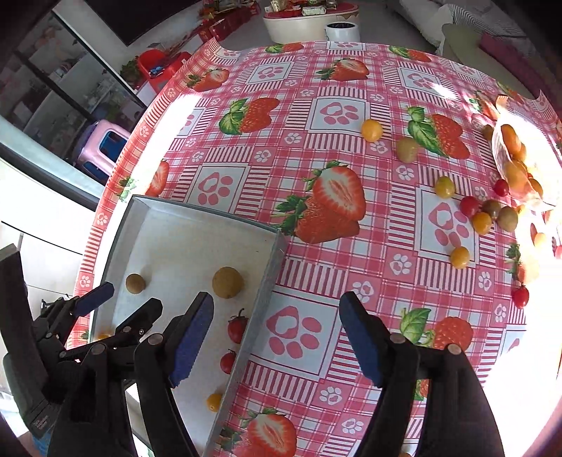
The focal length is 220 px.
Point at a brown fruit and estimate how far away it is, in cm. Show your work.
Pixel: (227, 280)
Endpoints: (216, 272), (237, 293)
Span in pixels = sqrt((237 - 216)**2 + (293 - 272)**2) = 30 px
Actual span ~ 2.5 cm
Depth = focal length * actual span / span in pixels = 220 * 2.5 / 30 = 18.3 cm
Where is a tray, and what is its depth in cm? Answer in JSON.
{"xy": [168, 242], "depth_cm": 22.8}
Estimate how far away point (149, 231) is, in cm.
24.4
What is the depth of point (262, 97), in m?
0.266
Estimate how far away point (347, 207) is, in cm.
18.5
